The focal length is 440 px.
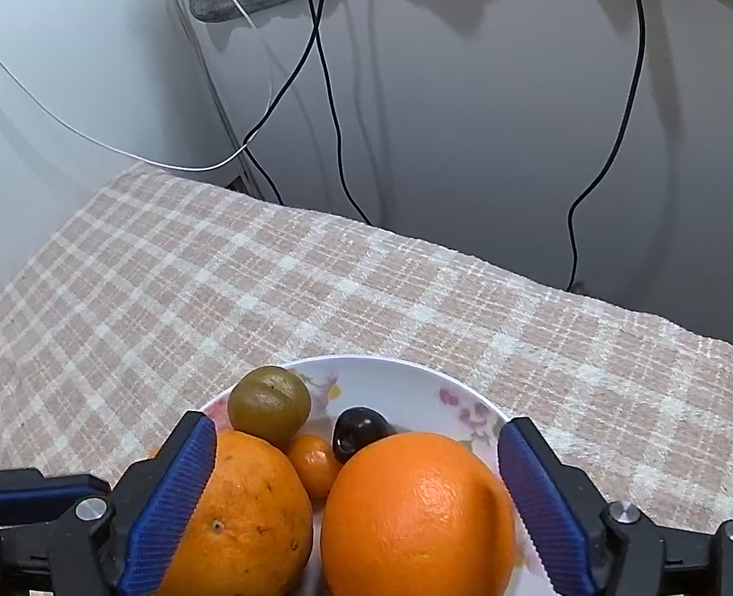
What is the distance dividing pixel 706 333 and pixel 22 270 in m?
0.712

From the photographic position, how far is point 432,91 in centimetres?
35.7

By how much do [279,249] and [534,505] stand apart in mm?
246

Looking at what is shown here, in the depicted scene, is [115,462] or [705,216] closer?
[115,462]

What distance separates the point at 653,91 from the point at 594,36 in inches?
2.23

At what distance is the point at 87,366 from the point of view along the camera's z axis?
0.265 metres

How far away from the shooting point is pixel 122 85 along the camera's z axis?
0.416m

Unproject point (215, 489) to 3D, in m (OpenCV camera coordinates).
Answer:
(-0.049, 0.063, 0.129)

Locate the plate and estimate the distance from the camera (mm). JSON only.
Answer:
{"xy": [421, 379], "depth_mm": 180}

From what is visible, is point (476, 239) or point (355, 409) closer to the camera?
point (355, 409)

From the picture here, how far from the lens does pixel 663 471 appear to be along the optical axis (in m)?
0.156

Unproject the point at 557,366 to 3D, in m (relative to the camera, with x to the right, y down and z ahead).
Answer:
(0.095, 0.034, 0.204)

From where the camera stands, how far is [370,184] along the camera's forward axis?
1.635ft

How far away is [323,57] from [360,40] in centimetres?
5.6

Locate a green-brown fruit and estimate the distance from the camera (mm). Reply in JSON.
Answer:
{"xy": [271, 402], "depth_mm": 166}

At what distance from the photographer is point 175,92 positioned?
48.0cm

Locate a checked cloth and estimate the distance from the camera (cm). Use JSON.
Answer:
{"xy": [207, 297], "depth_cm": 28.1}

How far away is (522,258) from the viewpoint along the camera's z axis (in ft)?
1.440

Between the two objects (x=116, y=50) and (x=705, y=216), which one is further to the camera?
(x=116, y=50)

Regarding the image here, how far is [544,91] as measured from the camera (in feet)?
0.964
